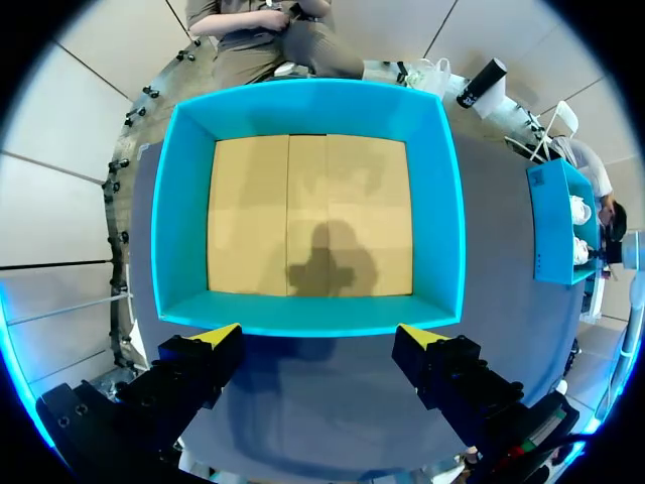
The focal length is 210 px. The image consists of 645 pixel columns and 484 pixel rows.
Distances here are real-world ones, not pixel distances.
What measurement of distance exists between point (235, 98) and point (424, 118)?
273mm

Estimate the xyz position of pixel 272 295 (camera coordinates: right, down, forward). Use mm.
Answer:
(-78, 80, 336)

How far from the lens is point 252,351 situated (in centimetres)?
34.2

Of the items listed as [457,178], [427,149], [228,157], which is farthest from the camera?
[228,157]

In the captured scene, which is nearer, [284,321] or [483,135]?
[284,321]

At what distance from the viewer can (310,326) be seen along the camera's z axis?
21.6 centimetres

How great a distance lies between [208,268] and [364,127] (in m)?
0.359

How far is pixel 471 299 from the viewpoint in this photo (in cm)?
34.5

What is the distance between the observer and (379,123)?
292 millimetres

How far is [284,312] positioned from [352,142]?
0.293m

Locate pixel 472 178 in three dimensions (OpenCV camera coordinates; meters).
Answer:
(0.314, -0.141, 0.345)

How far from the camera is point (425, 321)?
0.206 meters

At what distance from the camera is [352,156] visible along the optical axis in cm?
33.8

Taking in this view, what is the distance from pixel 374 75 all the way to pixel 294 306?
164.3 centimetres

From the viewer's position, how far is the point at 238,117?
10.60 inches

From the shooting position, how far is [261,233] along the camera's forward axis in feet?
1.108

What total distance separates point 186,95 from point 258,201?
1.663 metres

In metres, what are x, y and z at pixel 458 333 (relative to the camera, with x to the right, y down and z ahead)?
(0.281, 0.177, 0.345)

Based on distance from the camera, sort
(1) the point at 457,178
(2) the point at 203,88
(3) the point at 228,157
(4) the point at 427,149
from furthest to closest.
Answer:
(2) the point at 203,88 > (3) the point at 228,157 > (4) the point at 427,149 > (1) the point at 457,178

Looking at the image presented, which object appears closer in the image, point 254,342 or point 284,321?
point 284,321

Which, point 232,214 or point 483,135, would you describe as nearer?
point 232,214

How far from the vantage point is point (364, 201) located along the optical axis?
13.33 inches

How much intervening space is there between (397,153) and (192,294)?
1.375ft
